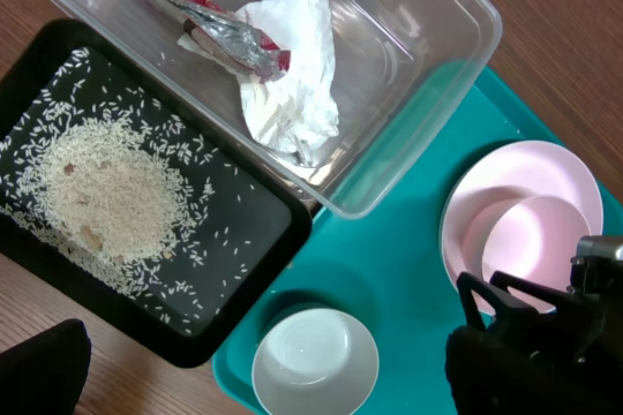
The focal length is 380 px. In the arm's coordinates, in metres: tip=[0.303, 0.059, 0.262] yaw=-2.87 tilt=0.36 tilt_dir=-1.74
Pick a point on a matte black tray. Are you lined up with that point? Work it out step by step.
Matte black tray: pixel (252, 213)
Going straight down, the gripper lands at: (224, 207)
Gap right in the picture ≈ 0.028 m
Gap up in the picture ≈ -0.006 m
Picture right, in the arm's axes = (cos(yaw), sin(yaw)) = (cos(-2.87), sin(-2.87)) = (-0.963, -0.268)
Picture up, in the arm's axes = (-sin(yaw), cos(yaw)) = (0.268, -0.963)
Move = gap right × picture right + gap up × picture up = 0.028 × (-0.963, -0.268) + (-0.006) × (0.268, -0.963) = (-0.029, -0.002) m
New position = tip + move = (0.303, 0.059) + (-0.029, -0.002) = (0.274, 0.057) m
Length of the move = √((-0.029)² + (-0.002)²) = 0.029 m
Lined up (within 0.02 m)? 0.029 ≥ 0.02, so no
